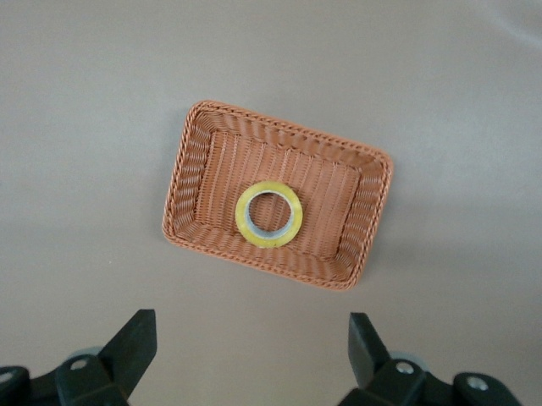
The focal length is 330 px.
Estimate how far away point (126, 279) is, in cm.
62.5
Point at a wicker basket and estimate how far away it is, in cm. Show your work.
Location: (234, 148)
Edge pixels: (174, 166), (376, 225)
Size in pixels = √((376 − 174)² + (225 − 166)²) = 210 px
Actual size ≈ 34.3 cm
Depth = focal length × actual size / size in pixels = 330 × 34.3 / 210 = 53.9 cm
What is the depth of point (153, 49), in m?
0.572
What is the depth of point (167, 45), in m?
0.571
